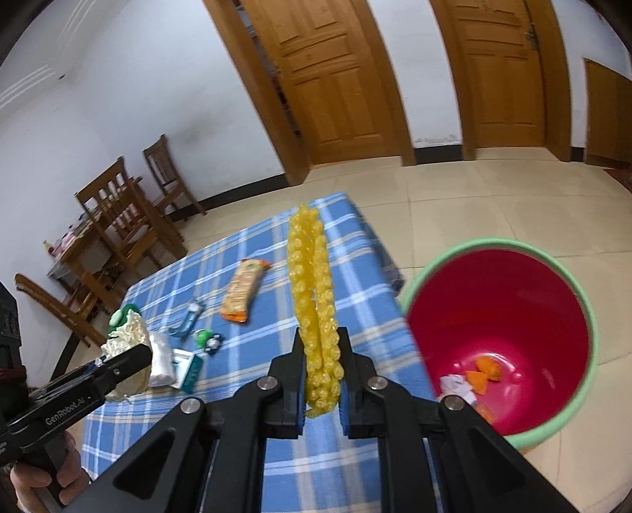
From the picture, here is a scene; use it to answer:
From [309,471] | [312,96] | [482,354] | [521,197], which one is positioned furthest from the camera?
[312,96]

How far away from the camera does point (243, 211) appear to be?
201.8 cm

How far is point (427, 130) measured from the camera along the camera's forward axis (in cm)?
142.5

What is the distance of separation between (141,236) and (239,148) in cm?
102.9

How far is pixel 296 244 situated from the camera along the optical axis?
4.12 inches

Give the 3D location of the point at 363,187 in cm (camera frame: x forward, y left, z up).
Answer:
(160.5, -30.8, 45.3)

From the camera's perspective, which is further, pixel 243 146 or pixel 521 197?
pixel 243 146

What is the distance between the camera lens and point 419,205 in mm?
1271

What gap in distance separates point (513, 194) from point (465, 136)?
55.3 centimetres

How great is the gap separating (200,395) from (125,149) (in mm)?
2907

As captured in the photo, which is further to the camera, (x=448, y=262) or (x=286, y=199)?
(x=286, y=199)

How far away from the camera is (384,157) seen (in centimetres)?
186.5

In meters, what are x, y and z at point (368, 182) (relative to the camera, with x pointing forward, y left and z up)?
(1.635, -0.352, 0.505)

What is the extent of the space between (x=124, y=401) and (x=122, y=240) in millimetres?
1364

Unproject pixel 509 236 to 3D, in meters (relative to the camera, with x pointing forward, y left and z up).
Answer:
(0.894, -0.866, 0.102)

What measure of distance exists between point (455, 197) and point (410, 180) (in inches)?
13.78

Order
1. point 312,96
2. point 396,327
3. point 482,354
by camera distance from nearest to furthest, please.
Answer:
point 396,327 < point 482,354 < point 312,96

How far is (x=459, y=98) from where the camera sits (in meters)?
1.187

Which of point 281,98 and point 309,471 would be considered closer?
point 309,471

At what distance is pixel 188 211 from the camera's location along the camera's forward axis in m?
2.442

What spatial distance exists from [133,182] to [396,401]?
1.833 meters

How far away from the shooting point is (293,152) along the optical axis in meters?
1.914

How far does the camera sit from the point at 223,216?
82.90 inches
